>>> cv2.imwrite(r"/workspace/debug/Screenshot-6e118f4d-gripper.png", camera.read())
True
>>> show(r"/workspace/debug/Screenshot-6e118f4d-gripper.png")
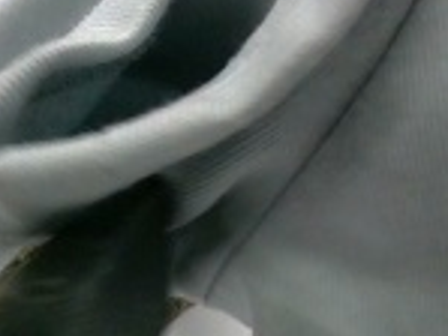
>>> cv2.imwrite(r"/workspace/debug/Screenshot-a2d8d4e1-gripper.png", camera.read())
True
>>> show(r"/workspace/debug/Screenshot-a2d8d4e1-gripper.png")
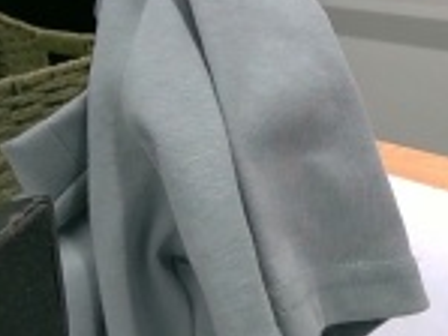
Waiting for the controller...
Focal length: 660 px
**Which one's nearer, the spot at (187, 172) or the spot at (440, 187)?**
the spot at (187, 172)

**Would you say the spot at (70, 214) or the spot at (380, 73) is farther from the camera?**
the spot at (380, 73)

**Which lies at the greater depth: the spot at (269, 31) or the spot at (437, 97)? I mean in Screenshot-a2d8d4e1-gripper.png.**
the spot at (437, 97)

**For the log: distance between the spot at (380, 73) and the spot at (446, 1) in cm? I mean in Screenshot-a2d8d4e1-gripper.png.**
26.7 cm

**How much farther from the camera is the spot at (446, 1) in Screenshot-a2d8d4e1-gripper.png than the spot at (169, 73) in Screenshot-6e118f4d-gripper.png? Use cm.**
136.5 cm

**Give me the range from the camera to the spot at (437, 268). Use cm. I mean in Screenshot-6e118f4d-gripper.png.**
7.5 cm

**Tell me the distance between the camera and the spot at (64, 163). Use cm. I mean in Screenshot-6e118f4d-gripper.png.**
8.2 cm

